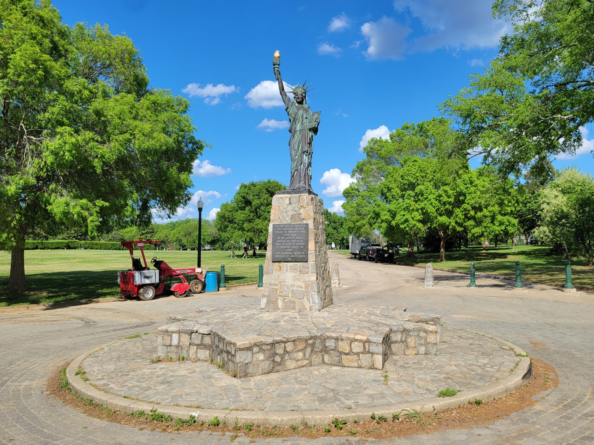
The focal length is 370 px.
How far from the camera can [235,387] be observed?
5.05 metres

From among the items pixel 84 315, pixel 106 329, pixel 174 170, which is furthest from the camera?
pixel 174 170

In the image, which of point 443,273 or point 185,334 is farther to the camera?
point 443,273

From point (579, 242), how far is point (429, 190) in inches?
433

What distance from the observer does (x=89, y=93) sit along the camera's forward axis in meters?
12.9

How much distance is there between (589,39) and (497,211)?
19034 millimetres

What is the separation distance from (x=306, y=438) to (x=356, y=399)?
938mm

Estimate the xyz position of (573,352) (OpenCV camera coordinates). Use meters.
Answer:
(5.13, 2.42, 6.88)

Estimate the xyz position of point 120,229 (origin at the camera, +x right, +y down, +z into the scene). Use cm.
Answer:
(-838, 33, 1761)

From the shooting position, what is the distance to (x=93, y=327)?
9.78 m

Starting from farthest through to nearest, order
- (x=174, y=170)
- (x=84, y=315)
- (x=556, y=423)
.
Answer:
(x=174, y=170)
(x=84, y=315)
(x=556, y=423)

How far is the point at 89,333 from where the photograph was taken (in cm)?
910

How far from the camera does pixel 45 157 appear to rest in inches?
448

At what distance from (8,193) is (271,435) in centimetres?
1137

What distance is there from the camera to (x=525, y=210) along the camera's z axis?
44.6 m

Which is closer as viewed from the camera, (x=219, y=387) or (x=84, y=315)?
(x=219, y=387)

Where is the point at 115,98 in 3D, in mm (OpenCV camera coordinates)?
(-7201, -4914, 14719)

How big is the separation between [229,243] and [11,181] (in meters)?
46.6

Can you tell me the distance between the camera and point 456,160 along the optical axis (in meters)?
19.2

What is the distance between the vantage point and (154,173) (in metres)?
16.4

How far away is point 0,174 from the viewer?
12.4 m

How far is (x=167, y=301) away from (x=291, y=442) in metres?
11.6

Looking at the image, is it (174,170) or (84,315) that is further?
(174,170)
